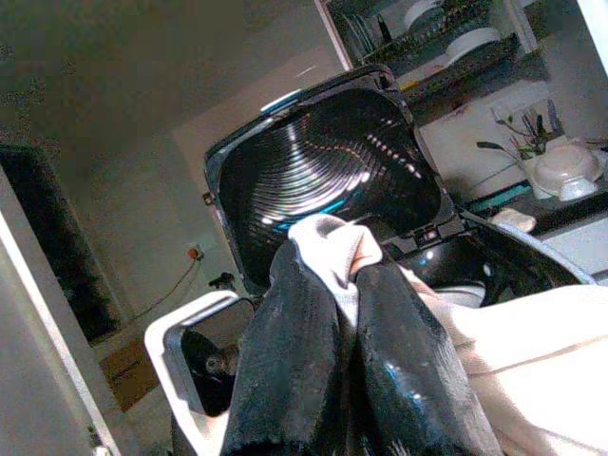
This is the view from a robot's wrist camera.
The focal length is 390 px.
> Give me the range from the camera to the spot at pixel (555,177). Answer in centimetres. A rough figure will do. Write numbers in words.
One hundred nine centimetres.
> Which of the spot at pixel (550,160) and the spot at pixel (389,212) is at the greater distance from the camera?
The spot at pixel (550,160).
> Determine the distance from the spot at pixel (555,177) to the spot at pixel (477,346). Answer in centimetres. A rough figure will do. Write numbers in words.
One hundred twenty-one centimetres.
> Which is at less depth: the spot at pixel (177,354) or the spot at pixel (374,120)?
The spot at pixel (177,354).
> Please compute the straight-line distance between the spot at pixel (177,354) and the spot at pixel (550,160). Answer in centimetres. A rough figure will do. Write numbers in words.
One hundred twenty-nine centimetres.
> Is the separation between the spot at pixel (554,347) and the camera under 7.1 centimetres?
No.
